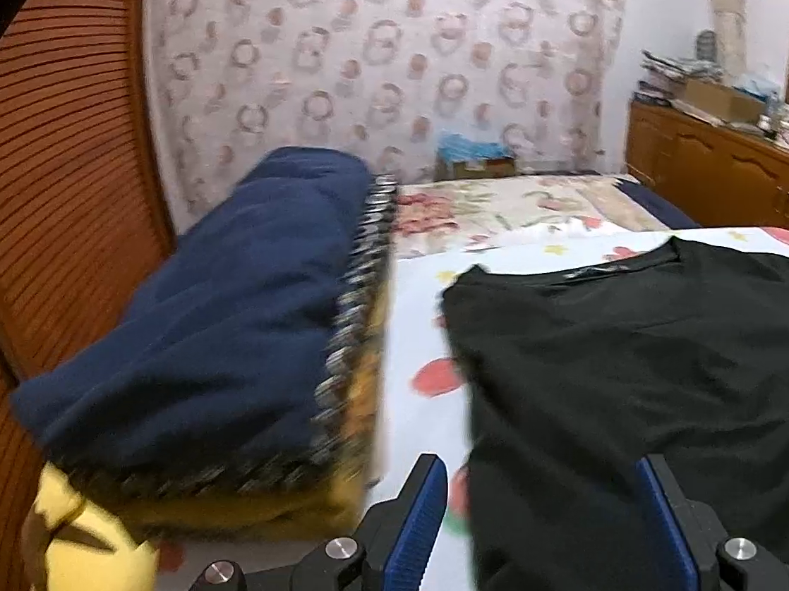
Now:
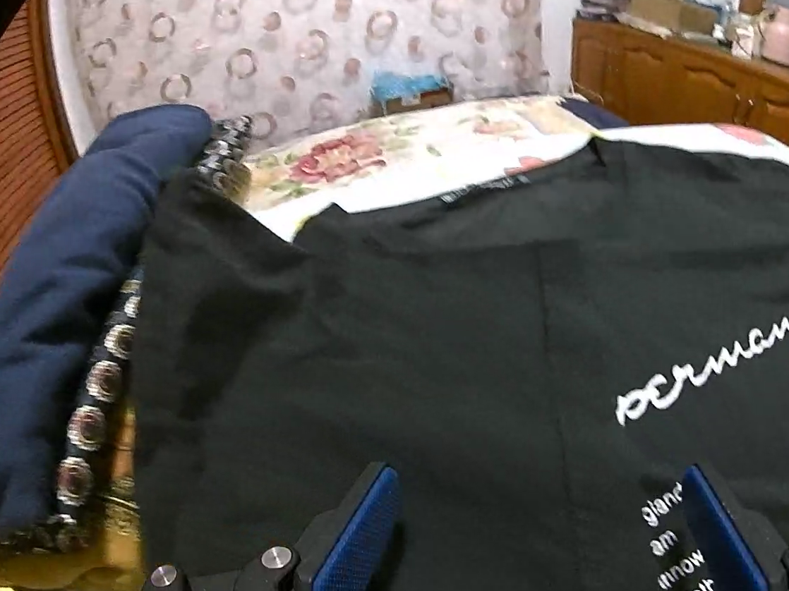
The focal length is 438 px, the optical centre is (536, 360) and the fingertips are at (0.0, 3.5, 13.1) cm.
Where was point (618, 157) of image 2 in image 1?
[691, 255]
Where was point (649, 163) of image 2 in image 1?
[714, 260]
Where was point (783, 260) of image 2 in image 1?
out of view
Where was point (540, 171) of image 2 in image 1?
[634, 260]
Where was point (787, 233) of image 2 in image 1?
out of view
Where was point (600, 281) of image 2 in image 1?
[674, 346]
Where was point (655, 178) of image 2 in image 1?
[719, 273]
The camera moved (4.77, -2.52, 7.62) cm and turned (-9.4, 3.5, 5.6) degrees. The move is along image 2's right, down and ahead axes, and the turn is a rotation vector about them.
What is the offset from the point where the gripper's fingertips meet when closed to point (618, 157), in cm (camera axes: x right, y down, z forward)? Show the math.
Same point in image 1: (691, 255)
Lens distortion: too large to triangulate
Depth ≈ 28.2 cm
Right of the camera ≈ 5.8 cm
Down from the camera ≈ -14.3 cm
From the fingertips = (right, down, depth) − fingertips = (5.8, -14.3, 28.2) − (0.0, 3.5, 13.1) = (5.8, -17.8, 15.1) cm
Would the fingertips close on that exact spot? no
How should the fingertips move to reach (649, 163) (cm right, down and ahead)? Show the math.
Same point in image 1: (714, 260)
Lens distortion: too large to triangulate
Depth ≈ 28.0 cm
Right of the camera ≈ 8.0 cm
Down from the camera ≈ -13.9 cm
From the fingertips = (right, down, depth) − fingertips = (8.0, -13.9, 28.0) − (0.0, 3.5, 13.1) = (8.0, -17.4, 14.9) cm
Would the fingertips close on that exact spot? no
